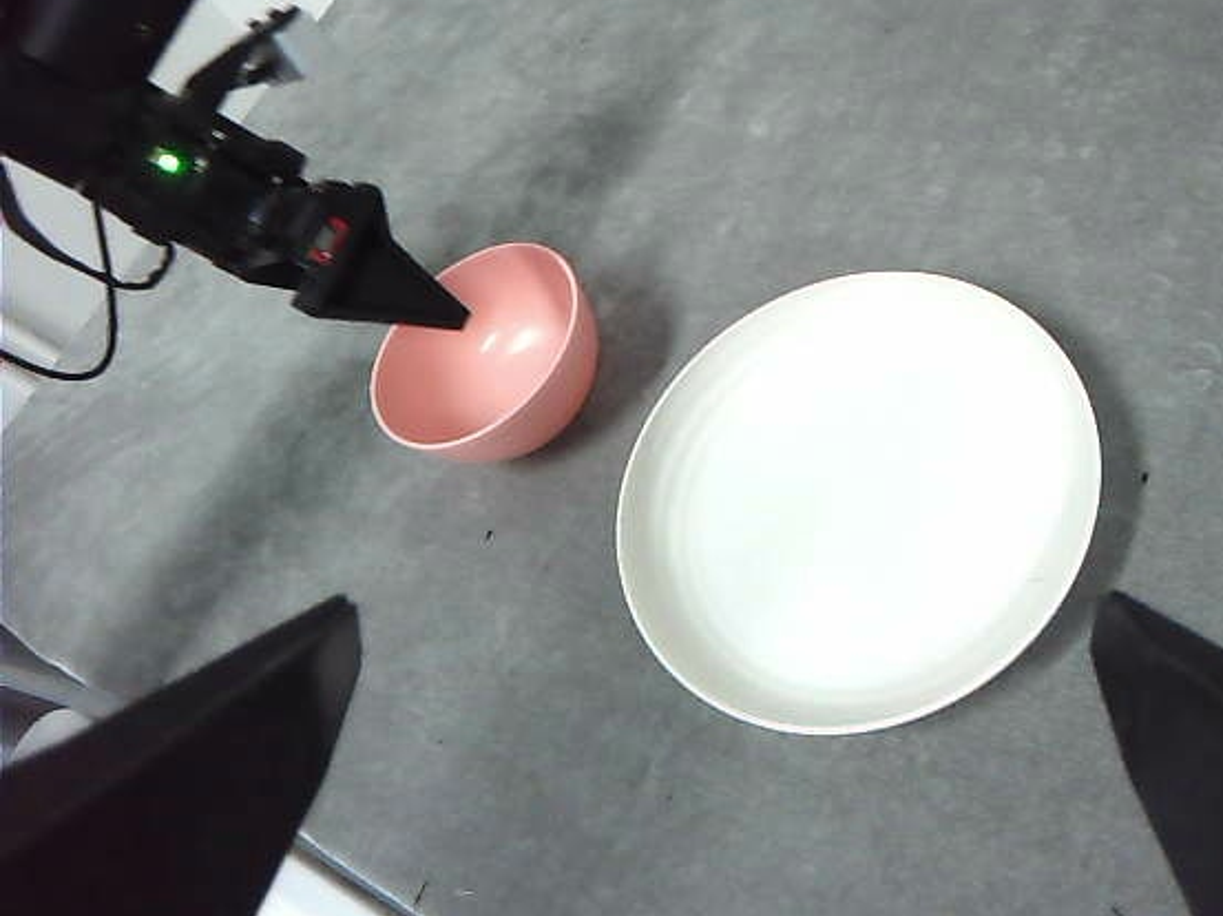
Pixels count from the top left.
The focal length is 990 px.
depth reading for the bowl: 54.3 cm.
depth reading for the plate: 41.2 cm.
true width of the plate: 19.8 cm.
